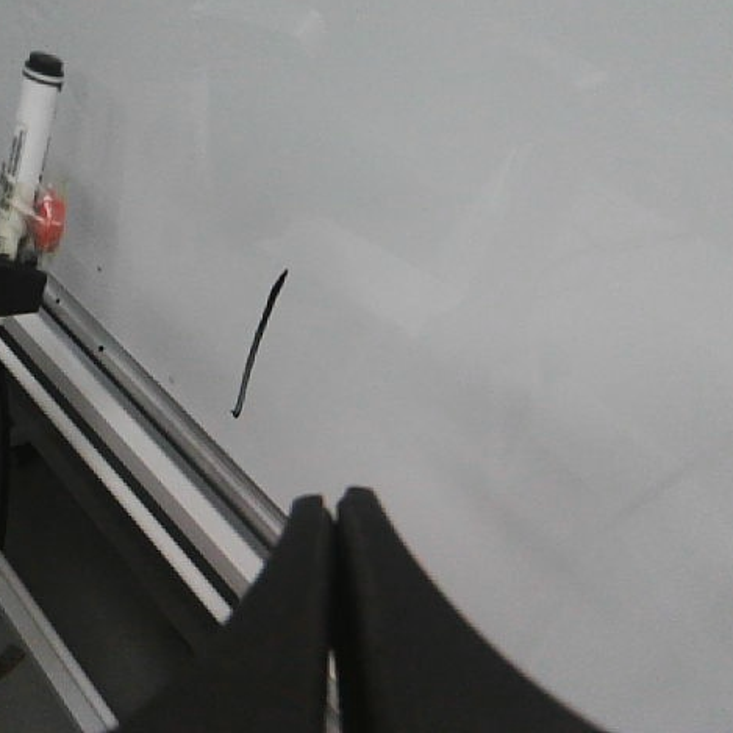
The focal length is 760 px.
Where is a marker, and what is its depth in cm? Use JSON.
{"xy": [44, 69], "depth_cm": 30.8}
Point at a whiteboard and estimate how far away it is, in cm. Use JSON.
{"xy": [541, 208], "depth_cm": 22.2}
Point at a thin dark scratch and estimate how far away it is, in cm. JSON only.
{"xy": [274, 294], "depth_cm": 31.2}
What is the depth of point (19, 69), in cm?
40.9
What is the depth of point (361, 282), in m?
0.28
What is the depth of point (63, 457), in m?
0.54
